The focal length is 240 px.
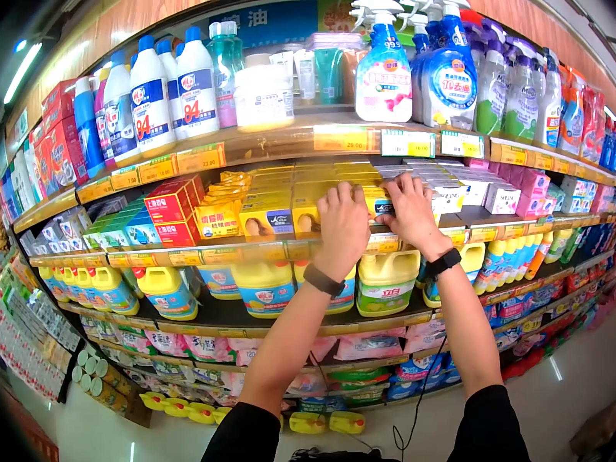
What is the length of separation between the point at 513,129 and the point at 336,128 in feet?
1.31

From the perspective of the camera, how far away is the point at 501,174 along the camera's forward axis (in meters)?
0.49

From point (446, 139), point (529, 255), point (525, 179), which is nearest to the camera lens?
point (446, 139)

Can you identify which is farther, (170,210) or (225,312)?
(225,312)

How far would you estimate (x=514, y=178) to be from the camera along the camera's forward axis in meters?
0.44

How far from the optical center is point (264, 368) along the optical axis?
288 mm

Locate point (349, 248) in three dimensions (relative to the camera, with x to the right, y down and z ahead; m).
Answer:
(0.059, 0.025, 0.335)

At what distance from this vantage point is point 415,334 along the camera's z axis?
29.34 inches

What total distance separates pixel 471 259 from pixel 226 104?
703mm

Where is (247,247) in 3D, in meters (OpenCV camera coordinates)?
(-0.117, 0.031, 0.449)

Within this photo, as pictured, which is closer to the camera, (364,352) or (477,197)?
(477,197)

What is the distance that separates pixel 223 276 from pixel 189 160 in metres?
0.39

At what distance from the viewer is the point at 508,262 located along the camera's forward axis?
0.53 meters

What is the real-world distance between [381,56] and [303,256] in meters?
0.40

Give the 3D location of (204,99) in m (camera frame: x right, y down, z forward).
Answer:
(-0.197, -0.242, 0.361)

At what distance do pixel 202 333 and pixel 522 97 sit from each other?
3.342ft

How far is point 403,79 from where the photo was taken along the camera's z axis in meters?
0.32

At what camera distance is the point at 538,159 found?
305mm

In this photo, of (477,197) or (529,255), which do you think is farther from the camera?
(529,255)

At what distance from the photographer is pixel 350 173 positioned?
0.52 metres

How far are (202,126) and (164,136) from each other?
3.05 inches

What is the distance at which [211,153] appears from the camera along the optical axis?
1.090ft

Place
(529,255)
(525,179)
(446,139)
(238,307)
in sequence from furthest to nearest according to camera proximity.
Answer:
(238,307) > (529,255) > (525,179) > (446,139)
